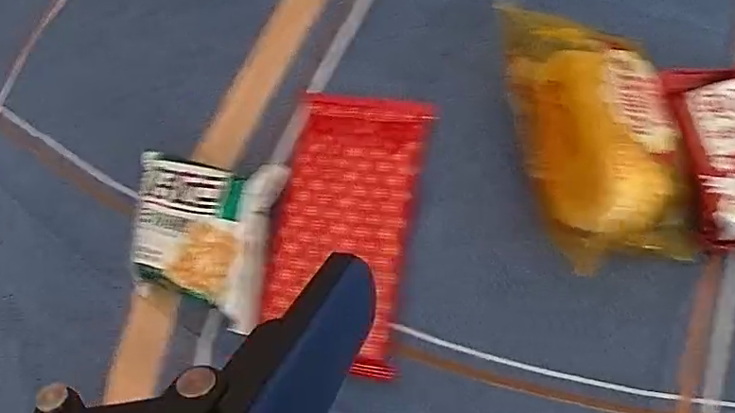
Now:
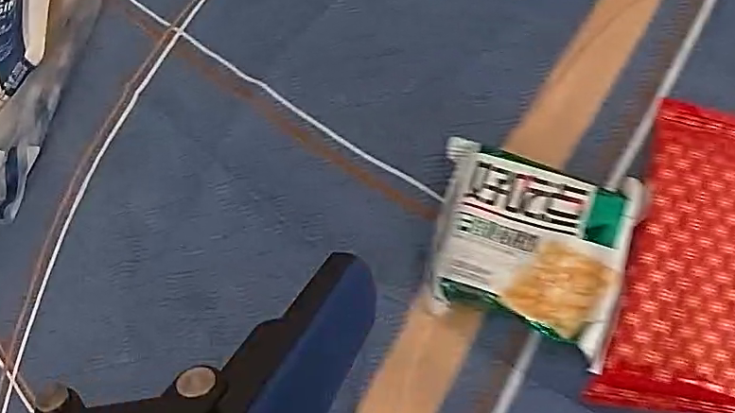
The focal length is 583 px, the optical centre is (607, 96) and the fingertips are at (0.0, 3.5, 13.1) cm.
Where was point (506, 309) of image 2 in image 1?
[173, 282]
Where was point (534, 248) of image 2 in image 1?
[188, 229]
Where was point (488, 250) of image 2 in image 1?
[158, 235]
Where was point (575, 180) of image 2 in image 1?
[218, 170]
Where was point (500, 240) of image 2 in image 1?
[166, 226]
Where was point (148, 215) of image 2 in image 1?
out of view
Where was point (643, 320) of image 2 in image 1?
[281, 287]
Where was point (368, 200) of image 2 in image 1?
[104, 215]
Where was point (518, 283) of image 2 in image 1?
[177, 259]
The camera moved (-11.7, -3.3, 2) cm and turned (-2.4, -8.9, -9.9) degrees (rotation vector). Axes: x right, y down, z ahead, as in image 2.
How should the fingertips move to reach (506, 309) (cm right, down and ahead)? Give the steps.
Match in image 1: (173, 282)
Lens distortion: too large to triangulate
Estimated depth ≈ 18.1 cm
Right of the camera ≈ -3.3 cm
Down from the camera ≈ 7.0 cm
Offset = (right, down, depth) − fingertips = (-3.3, 7.0, 18.1) − (0.0, 3.5, 13.1) = (-3.3, 3.5, 5.0) cm
If I closed now, would that point be between the fingertips? no
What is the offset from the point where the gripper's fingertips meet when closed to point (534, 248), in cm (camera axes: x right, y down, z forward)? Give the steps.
Match in image 1: (188, 229)
Lens distortion: too large to triangulate
Estimated depth ≈ 18.7 cm
Right of the camera = (x − centre x) × depth / focal length = (534 − 607) × 18.7 / 583 = -2.3 cm
Down from the camera = (y − centre y) × depth / focal length = (248 − 96) × 18.7 / 583 = 4.9 cm
Offset = (right, down, depth) − fingertips = (-2.3, 4.9, 18.7) − (0.0, 3.5, 13.1) = (-2.3, 1.4, 5.6) cm
If I closed now, would that point be between the fingertips? no
